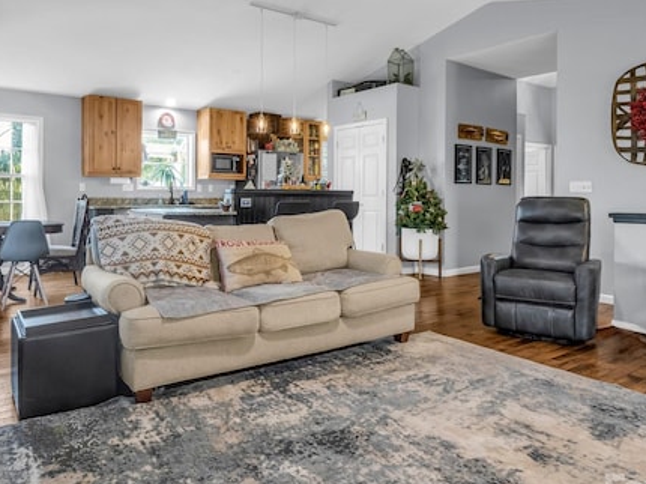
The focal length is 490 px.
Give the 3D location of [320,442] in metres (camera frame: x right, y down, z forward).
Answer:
(-0.02, 0.84, 2.14)

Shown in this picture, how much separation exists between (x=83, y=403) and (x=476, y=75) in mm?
6400

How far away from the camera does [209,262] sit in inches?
126

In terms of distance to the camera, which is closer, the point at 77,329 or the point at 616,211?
the point at 77,329

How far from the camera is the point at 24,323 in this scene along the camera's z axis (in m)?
2.36

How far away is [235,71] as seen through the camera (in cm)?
631

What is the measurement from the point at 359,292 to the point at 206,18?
3559mm

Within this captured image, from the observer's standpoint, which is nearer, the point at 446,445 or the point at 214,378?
the point at 446,445

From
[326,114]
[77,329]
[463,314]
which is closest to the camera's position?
[77,329]

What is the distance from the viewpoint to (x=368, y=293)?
3247 millimetres

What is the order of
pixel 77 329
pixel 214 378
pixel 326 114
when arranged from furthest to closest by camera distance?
1. pixel 326 114
2. pixel 214 378
3. pixel 77 329

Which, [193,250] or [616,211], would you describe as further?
[616,211]

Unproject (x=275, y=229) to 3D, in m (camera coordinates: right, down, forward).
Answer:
(-0.37, -0.10, 3.69)

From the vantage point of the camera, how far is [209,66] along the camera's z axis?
605 cm

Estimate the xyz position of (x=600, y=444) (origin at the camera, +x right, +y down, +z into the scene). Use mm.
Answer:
(1156, 841, 2251)

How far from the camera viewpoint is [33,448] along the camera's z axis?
2001mm

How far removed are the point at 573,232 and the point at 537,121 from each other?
523cm

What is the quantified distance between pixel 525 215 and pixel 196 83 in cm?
451

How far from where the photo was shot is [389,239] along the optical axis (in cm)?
684

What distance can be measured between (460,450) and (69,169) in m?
6.09

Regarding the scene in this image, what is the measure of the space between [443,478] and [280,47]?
531cm

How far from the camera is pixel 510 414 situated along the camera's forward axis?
251cm

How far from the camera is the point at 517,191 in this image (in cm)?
796
